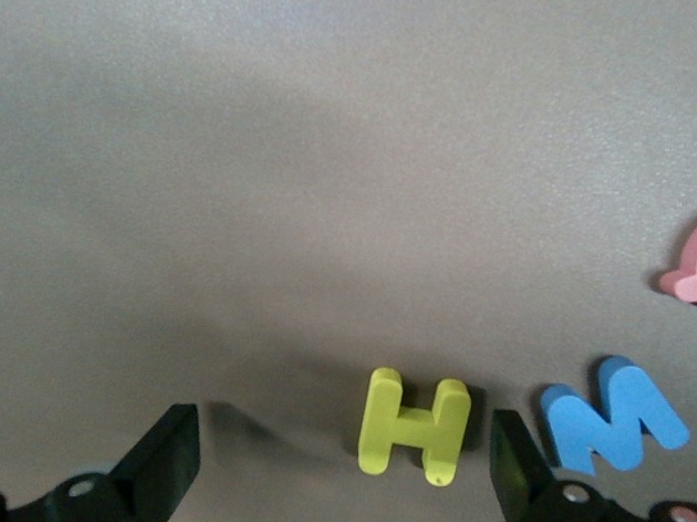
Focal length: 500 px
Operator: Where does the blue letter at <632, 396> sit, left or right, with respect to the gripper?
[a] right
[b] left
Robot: a
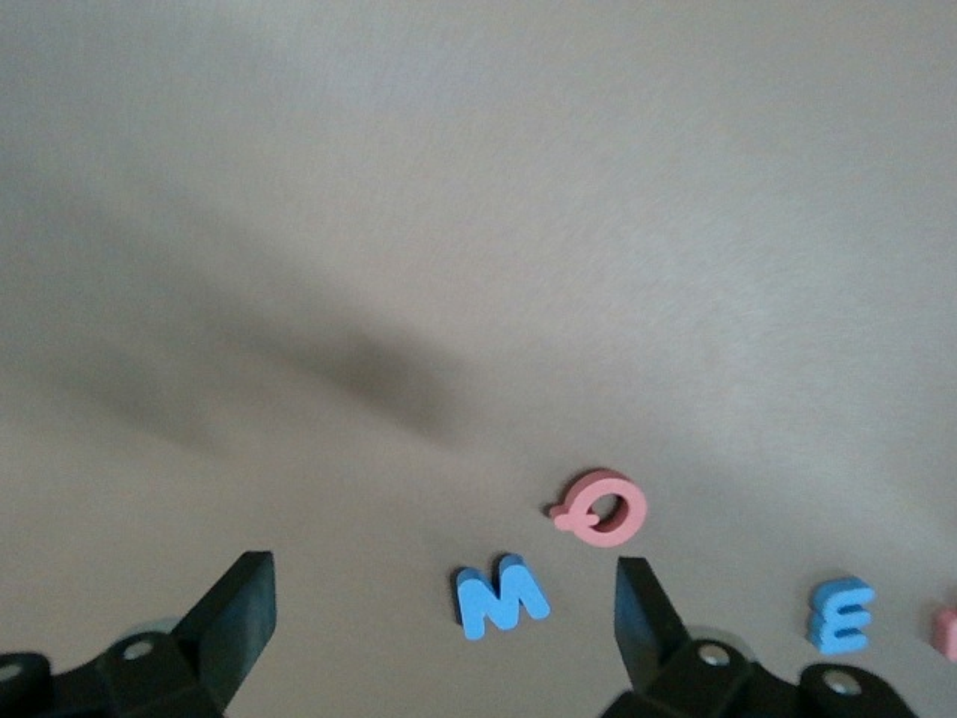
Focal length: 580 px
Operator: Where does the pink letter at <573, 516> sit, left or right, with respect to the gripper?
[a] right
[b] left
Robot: a
